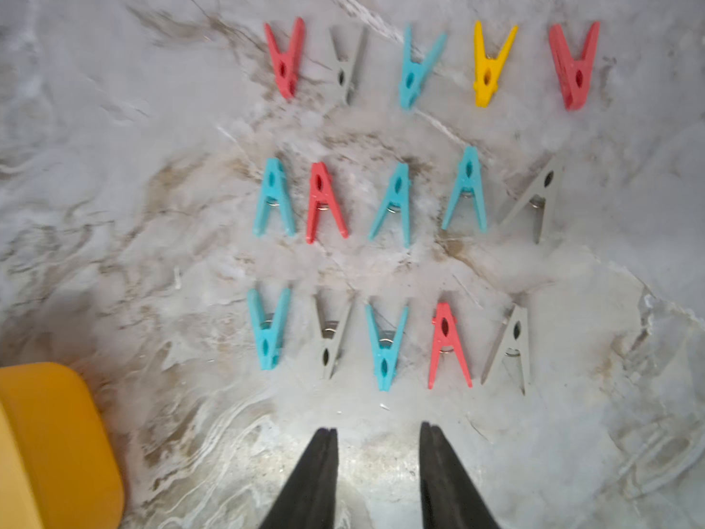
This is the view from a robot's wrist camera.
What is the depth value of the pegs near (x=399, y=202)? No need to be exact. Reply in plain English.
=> The camera is 9 in from the pegs near (x=399, y=202).
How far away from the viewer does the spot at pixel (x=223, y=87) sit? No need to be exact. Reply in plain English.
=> It's 11 in away.
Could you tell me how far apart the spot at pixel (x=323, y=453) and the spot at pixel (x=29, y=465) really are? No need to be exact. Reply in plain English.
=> Roughly 10 in in a straight line.
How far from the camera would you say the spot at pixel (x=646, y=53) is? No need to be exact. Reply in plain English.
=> Around 8 in.
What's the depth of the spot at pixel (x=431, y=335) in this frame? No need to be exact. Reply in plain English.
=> Close to 9 in.
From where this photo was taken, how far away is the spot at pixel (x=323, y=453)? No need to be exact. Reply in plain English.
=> About 3 in.
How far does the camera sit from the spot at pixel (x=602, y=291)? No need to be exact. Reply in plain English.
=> 8 in.
